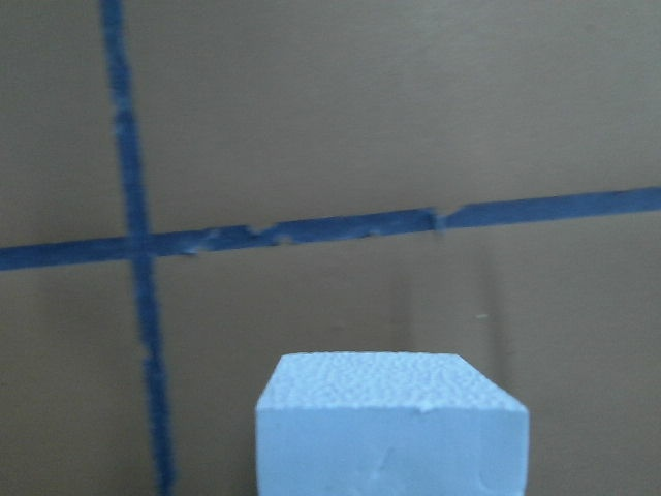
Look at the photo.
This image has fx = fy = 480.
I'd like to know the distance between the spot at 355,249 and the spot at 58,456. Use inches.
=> 6.0
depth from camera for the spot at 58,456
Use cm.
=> 20.1
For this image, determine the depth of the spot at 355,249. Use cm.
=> 20.1
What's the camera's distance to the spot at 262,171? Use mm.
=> 203
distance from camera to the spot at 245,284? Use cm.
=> 20.2
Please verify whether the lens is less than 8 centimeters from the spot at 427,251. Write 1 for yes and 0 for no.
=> 0
